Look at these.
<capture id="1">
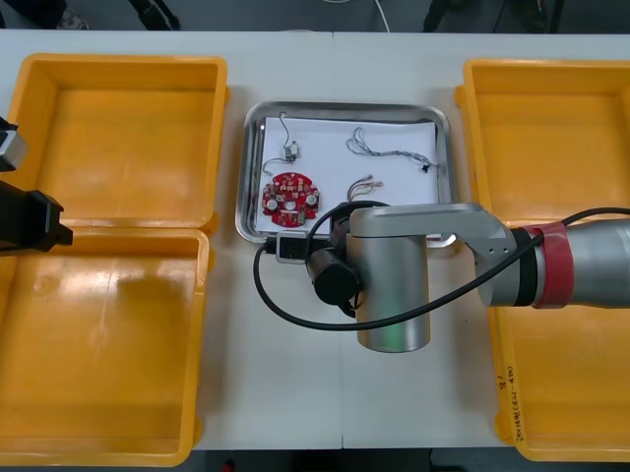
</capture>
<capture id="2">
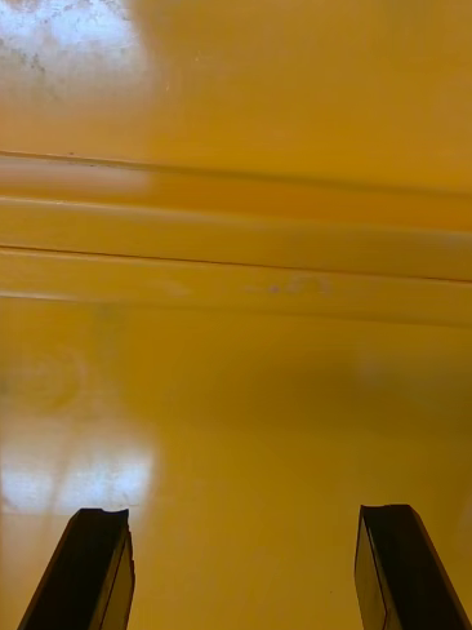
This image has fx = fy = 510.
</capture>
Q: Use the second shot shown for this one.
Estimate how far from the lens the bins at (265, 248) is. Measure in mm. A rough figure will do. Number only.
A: 147
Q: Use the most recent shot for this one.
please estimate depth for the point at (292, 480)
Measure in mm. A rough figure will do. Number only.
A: 255
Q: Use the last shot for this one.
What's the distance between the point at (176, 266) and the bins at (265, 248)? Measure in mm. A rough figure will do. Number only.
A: 27
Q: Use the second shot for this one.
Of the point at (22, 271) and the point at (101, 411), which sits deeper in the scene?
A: point at (101, 411)
